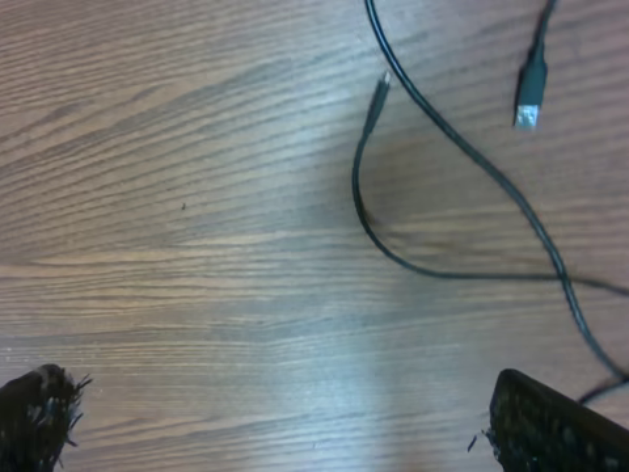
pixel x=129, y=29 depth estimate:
12 inches.
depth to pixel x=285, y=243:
13 inches.
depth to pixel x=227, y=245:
13 inches.
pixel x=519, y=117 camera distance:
11 inches.
